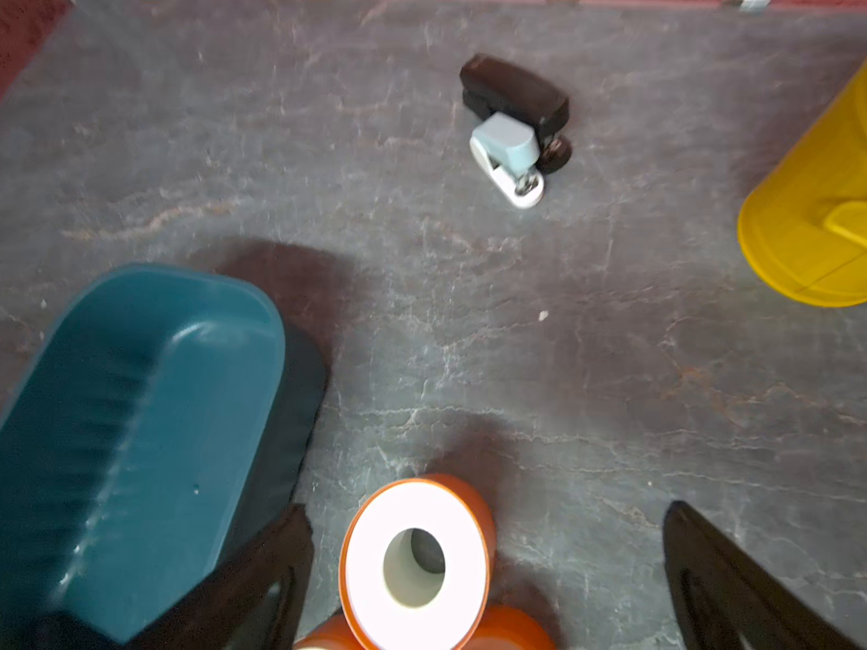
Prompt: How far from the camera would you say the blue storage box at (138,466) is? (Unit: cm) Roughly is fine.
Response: That's 25cm.

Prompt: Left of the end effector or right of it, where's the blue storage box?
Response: Left for the blue storage box.

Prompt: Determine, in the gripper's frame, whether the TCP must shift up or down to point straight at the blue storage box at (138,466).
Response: The gripper should go down.

